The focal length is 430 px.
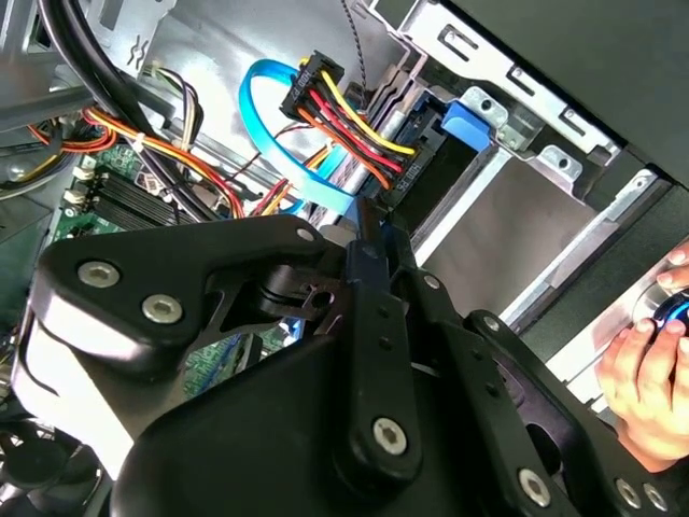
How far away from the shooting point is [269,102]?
0.955 ft

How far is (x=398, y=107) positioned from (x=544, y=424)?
12.2 centimetres

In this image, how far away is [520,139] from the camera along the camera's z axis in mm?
150

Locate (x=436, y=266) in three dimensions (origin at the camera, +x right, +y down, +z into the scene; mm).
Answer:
(66, 7, 302)

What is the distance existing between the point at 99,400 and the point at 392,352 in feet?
0.164

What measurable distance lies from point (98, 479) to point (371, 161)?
0.327 m

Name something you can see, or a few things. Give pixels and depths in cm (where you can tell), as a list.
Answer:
- light blue flat cable (257, 119)
- disk (470, 116): 14.1 cm

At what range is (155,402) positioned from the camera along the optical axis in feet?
0.225

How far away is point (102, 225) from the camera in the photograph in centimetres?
32.0

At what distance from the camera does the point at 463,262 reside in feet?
0.883

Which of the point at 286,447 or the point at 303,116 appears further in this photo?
the point at 303,116

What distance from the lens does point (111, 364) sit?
6.8cm

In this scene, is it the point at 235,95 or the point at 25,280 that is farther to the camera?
the point at 25,280

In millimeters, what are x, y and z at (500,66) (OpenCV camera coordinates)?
(46, -56, 126)

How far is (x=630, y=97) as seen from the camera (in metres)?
0.125

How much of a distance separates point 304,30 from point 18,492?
362 millimetres

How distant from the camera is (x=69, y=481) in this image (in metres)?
0.305
